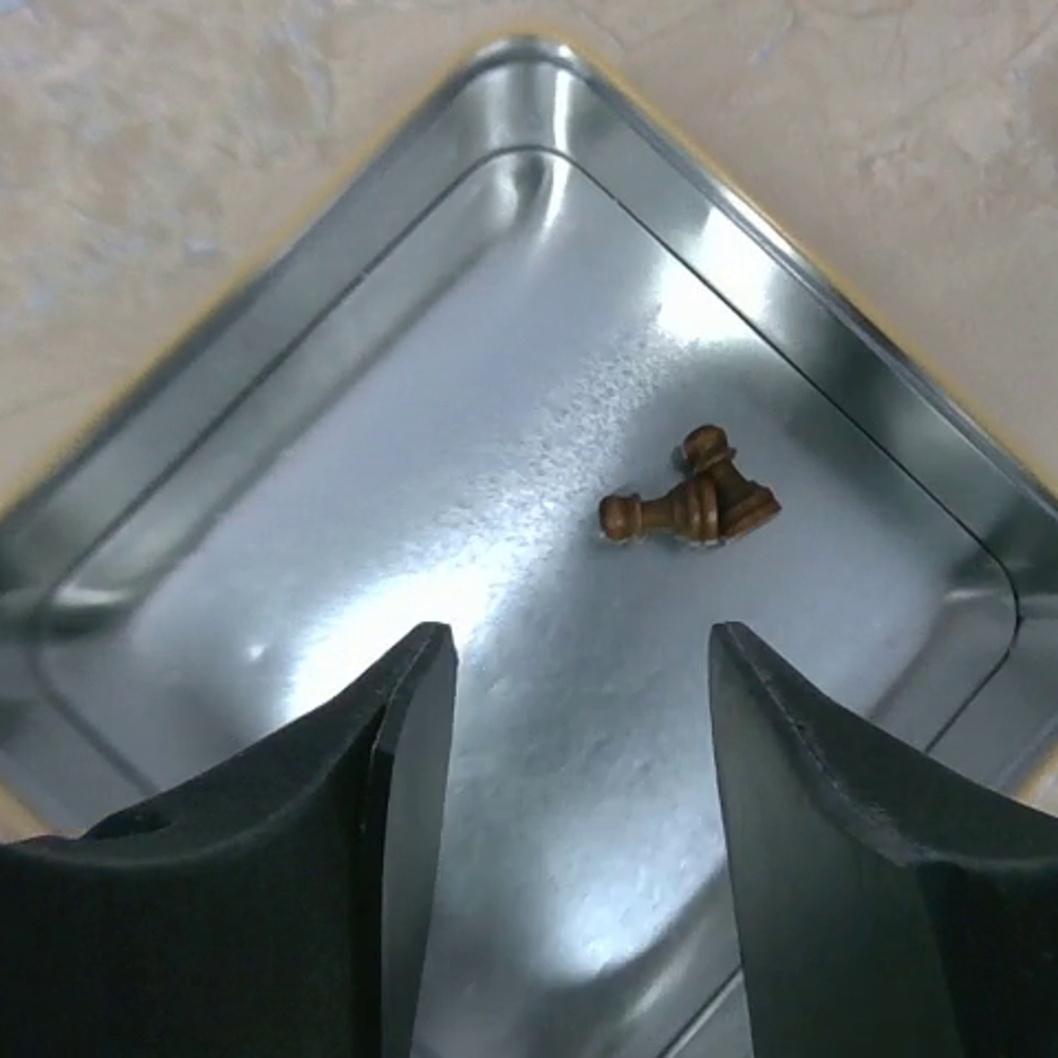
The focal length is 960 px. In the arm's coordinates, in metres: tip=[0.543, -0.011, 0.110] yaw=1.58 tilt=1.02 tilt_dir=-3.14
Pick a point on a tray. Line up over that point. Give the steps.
Tray: pixel (536, 303)
Spot straight below the gripper: (580, 650)
Offset right in the image ≈ -0.011 m
Offset up in the image ≈ 0.086 m
Image right, in the arm's axes = (cos(yaw), sin(yaw)) = (cos(1.58), sin(1.58)) = (-0.009, 1.000)
Image up, in the arm's axes = (-sin(yaw), cos(yaw)) = (-1.000, -0.009)
Move = offset right × image right + offset up × image up = -0.011 × (-0.009, 1.000) + 0.086 × (-1.000, -0.009) = (-0.086, -0.012) m
Goal = tip + move = (0.543, -0.011) + (-0.086, -0.012) = (0.457, -0.023) m
Length of the move = √((-0.086)² + (-0.012)²) = 0.087 m
Lined up to begin with (within 0.02 m)? 0.087 ≥ 0.02, so no
